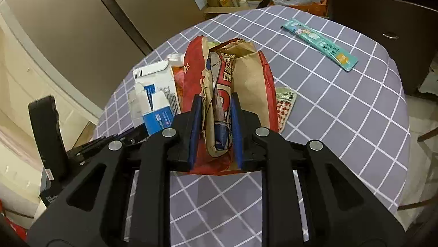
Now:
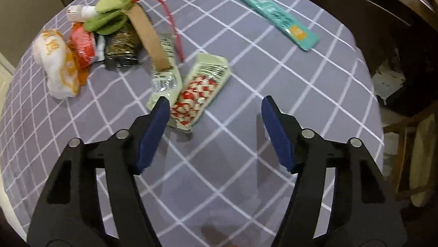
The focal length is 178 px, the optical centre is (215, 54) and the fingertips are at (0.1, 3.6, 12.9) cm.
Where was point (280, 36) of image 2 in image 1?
[329, 63]
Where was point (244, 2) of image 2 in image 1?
[303, 40]
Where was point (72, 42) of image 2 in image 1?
[176, 83]
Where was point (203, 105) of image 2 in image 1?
[285, 119]
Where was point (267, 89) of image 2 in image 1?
[322, 102]
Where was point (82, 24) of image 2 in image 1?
[182, 68]
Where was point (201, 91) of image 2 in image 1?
[282, 110]
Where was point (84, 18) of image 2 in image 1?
[183, 63]
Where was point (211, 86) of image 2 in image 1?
[287, 106]
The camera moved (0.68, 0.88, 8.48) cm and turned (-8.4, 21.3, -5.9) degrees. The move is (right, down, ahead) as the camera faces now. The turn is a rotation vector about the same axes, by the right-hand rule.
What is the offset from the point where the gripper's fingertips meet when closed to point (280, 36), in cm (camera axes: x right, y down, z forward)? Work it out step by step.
Same point in image 1: (329, 63)
Lens distortion: too large to triangulate
Estimated depth ≈ 17.5 cm
Right of the camera ≈ 6.6 cm
Down from the camera ≈ -1.9 cm
From the fingertips = (right, down, depth) - fingertips = (6.6, -1.9, 17.5) - (0.1, 3.6, 12.9) = (6.5, -5.5, 4.6) cm
Between the fingers? no
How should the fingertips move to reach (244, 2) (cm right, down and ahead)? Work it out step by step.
Same point in image 1: (303, 40)
Lens distortion: too large to triangulate
Estimated depth ≈ 21.1 cm
Right of the camera ≈ 3.6 cm
Down from the camera ≈ -6.5 cm
From the fingertips = (right, down, depth) - fingertips = (3.6, -6.5, 21.1) - (0.1, 3.6, 12.9) = (3.5, -10.1, 8.2) cm
Between the fingers? no
